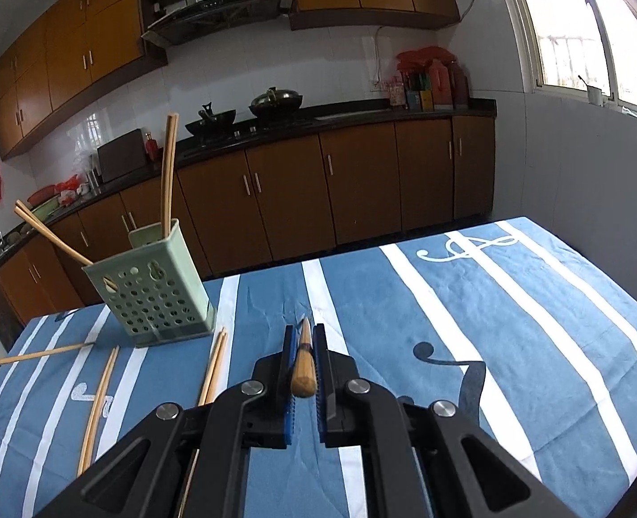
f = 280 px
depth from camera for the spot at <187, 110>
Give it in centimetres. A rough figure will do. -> 158cm or so.
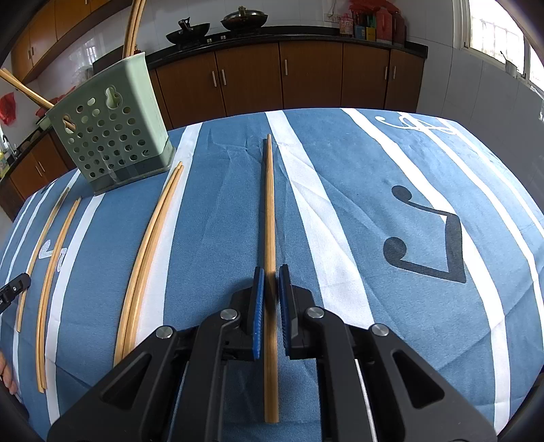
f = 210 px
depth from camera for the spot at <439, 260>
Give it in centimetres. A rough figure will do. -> 13cm or so.
